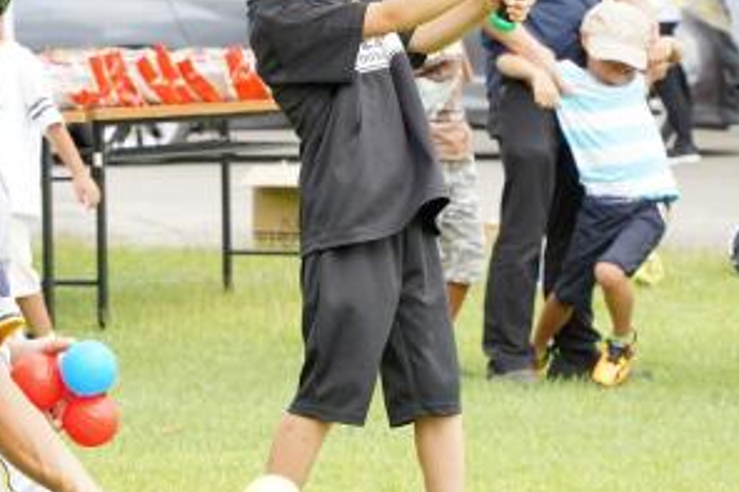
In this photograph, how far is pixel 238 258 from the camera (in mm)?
15348

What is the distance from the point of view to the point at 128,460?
8.79 metres

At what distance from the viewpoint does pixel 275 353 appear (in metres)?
11.6

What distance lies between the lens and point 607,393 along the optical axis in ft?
34.1

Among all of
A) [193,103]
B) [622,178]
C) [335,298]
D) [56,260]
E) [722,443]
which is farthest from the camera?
[56,260]

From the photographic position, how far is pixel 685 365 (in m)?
11.2

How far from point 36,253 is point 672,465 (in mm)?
7408

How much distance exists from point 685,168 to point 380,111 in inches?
558

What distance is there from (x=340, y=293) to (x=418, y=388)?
310 millimetres

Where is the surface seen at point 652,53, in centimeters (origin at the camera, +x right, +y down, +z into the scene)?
(109, -74, 1076)

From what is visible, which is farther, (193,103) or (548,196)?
(193,103)

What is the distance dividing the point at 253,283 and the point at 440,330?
7339 millimetres

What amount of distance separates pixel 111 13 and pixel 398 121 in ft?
49.1

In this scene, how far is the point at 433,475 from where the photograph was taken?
6.73 metres

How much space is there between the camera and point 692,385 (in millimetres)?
10632

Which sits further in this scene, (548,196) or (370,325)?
(548,196)

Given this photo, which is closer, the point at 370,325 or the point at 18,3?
the point at 370,325

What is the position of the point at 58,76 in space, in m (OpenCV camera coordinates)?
(-1.41, -0.77, 12.73)

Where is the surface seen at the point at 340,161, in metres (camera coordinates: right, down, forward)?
(-0.07, -0.20, 6.66)

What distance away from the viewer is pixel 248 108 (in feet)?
42.7

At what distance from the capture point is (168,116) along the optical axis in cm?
1275

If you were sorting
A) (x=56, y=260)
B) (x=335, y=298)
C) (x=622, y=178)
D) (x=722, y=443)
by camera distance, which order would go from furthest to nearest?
(x=56, y=260) → (x=622, y=178) → (x=722, y=443) → (x=335, y=298)

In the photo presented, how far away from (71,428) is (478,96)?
654 inches
